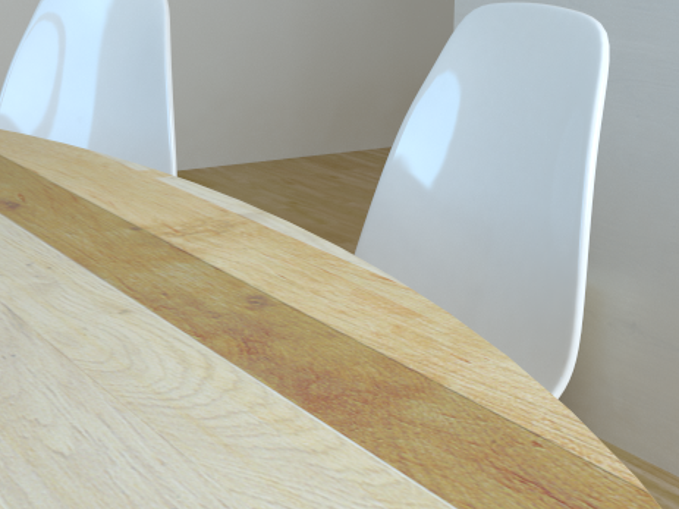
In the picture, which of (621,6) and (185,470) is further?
(621,6)

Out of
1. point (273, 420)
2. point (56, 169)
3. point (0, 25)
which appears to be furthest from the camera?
point (0, 25)

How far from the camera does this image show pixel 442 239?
1.65 m

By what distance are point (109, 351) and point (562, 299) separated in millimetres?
695

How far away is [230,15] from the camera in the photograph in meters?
4.98

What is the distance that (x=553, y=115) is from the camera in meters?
1.51

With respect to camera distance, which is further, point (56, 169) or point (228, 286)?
point (56, 169)

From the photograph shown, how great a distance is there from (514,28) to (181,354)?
852mm

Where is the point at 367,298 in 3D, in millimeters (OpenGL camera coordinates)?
(20, -33, -989)

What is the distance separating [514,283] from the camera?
5.02ft

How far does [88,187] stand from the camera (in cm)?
135

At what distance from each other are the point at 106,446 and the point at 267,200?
3.83 meters

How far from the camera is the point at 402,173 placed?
1695mm

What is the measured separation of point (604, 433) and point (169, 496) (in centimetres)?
202

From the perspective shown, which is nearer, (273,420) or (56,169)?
(273,420)

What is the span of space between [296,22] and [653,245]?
2.98 metres

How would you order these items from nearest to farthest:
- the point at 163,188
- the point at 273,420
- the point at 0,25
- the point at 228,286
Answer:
the point at 273,420
the point at 228,286
the point at 163,188
the point at 0,25

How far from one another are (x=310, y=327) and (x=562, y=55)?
706mm

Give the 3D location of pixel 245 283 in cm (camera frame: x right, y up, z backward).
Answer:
(-7, -2, -102)

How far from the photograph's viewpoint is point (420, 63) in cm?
552

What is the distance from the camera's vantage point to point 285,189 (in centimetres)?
470

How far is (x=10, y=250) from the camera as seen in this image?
1.11m

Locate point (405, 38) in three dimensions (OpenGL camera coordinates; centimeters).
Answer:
(28, 91, -545)
